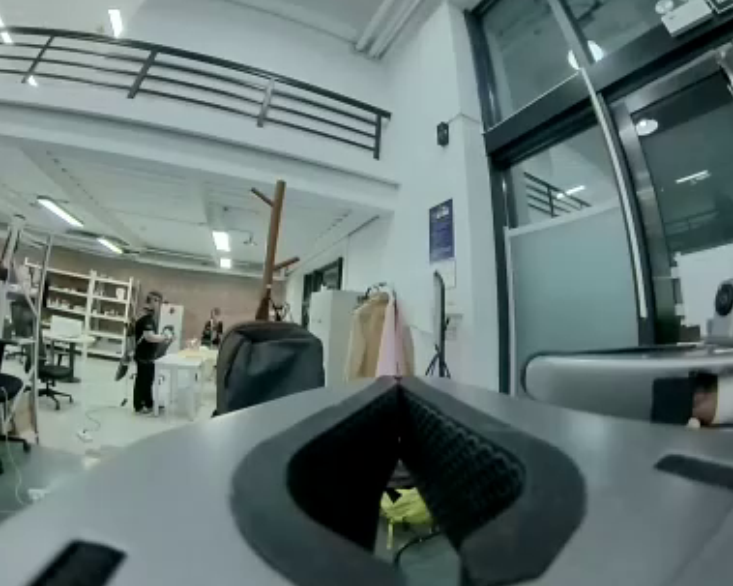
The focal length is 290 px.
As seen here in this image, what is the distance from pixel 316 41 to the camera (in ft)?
9.590

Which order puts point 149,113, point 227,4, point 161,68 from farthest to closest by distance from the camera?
point 227,4
point 161,68
point 149,113

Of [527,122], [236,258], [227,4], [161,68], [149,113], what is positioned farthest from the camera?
[236,258]

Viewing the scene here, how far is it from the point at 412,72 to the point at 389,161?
108.5 centimetres

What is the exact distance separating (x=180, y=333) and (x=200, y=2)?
6185 mm

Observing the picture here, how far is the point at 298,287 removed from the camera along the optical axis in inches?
288.85

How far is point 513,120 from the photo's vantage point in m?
1.786

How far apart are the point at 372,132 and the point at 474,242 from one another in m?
2.094

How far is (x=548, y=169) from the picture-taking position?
5.636 ft

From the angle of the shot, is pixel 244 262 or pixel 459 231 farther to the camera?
pixel 244 262

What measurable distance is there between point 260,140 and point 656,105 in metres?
2.921

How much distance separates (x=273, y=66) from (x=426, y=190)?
2.334 m

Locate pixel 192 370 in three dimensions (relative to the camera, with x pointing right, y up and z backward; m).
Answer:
(-2.547, -1.198, -4.068)

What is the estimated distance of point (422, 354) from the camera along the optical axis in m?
2.214

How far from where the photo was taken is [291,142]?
7.969ft

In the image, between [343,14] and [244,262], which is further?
[244,262]

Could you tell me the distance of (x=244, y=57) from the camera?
251.7cm

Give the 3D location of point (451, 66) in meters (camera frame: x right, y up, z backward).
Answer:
(0.749, 2.034, -2.069)

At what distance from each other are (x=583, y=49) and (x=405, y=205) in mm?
1996

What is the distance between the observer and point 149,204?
3.553 metres

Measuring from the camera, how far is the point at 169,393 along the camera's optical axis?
13.812ft

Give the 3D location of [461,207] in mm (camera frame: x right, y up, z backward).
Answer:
(692, 612, -1989)
